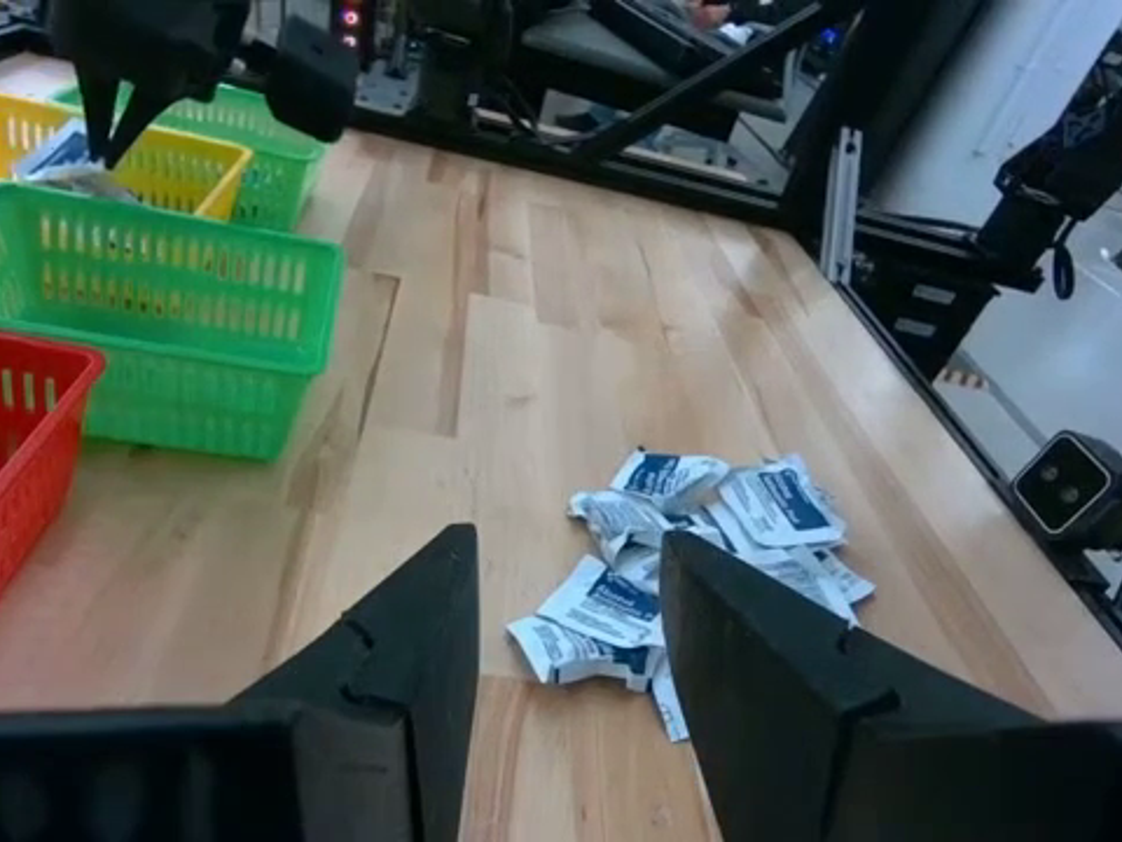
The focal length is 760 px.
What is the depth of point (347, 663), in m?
0.067
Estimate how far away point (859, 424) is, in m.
0.480
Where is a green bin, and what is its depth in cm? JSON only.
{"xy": [199, 295], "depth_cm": 37.4}
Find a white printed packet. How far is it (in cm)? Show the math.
Position in the image: (566, 658)
Opposite edges: (518, 644), (650, 677)
Apparent size = sqrt((650 - 518)**2 + (677 - 644)**2) = 136 px
Physical size ~ 5.0 cm
Distance from the camera = focal length * physical size / apparent size = 760 * 5.0 / 136 = 27.9 cm
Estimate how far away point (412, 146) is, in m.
0.712
